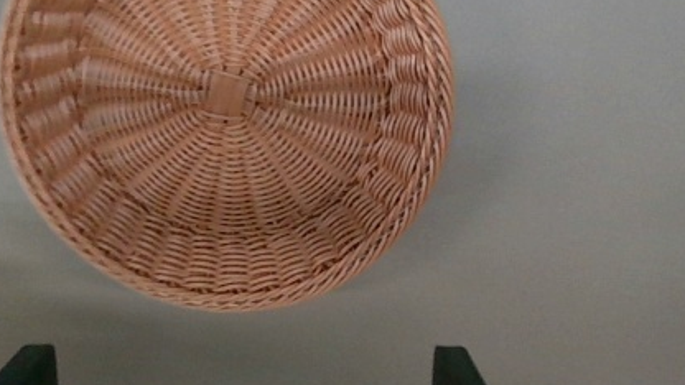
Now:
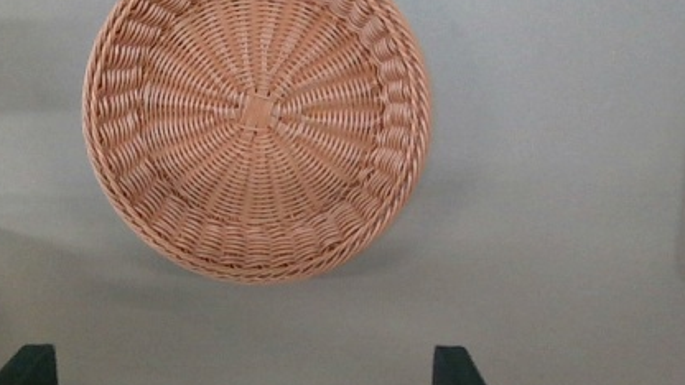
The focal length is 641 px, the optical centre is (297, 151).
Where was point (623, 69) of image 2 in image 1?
out of view
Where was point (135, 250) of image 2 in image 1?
[84, 264]
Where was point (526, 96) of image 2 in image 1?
[572, 69]
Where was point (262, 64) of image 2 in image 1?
[232, 34]
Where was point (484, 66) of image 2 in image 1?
[521, 32]
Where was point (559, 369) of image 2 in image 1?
out of view
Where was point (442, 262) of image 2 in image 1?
[460, 274]
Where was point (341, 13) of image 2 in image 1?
out of view
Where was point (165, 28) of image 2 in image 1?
out of view
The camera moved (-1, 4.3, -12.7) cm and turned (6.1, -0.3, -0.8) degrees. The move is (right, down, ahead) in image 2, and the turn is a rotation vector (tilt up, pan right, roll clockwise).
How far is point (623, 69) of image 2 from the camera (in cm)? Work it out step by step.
Same point in image 1: out of view, so can't triangulate
Depth by eye ≈ 56.9 cm
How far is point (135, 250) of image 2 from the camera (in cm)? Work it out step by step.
Same point in image 1: (84, 264)
Lens distortion: small
With the camera's turn undone = (84, 264) rotated by (-6.1, 0.3, 0.8) degrees = (80, 333)
Parallax in y = 333 − 250 = 83 px
Pixels from centre = 333 − 151 = 182 px
Depth = (focal length × move down − pixels from centre × move ahead) ÷ parallax = (641 × 4.3 − 182 × (-12.7)) ÷ 83 = (2756.3 − (-2311.4)) ÷ 83 = 5067.7 ÷ 83 = 61.1 cm
